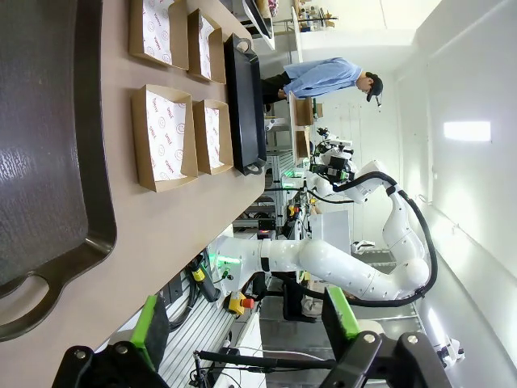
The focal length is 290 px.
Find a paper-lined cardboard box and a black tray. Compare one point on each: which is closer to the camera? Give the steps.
Paper-lined cardboard box: pixel (218, 124), depth ≈ 65.1 cm
Black tray: pixel (58, 228), depth ≈ 24.4 cm
Compare the depths: 24.4 < 65.1
Closer to the camera: black tray
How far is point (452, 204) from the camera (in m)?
2.97
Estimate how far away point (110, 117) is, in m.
0.33
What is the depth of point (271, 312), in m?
4.32
